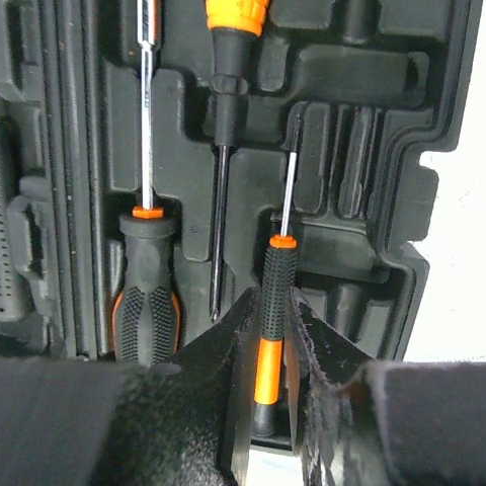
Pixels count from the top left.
Which direction and how far sideways to align the fingertips with the small screwdriver at (280, 263)? Use mm.
4 mm to the right.
Given the gripper's current pointing direction, how far ahead of the fingertips is the small screwdriver at (280, 263)? Use mm.
19 mm.
How far forward of the tool tip is the longer screwdriver at (235, 20), along the tool axis? Use mm.
72 mm.
